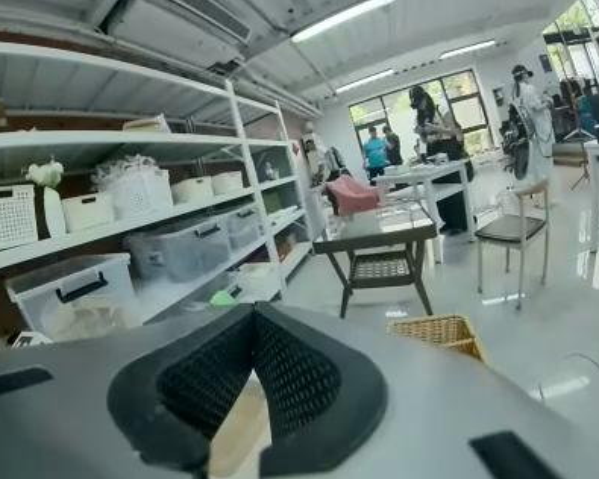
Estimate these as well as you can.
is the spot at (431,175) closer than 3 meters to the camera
yes
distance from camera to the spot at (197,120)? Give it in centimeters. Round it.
199 centimeters
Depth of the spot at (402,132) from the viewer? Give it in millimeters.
4873 millimeters
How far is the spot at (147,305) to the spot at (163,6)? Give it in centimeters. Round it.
212 centimeters
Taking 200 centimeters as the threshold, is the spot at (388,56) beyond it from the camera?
yes
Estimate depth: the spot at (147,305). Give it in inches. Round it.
38 inches
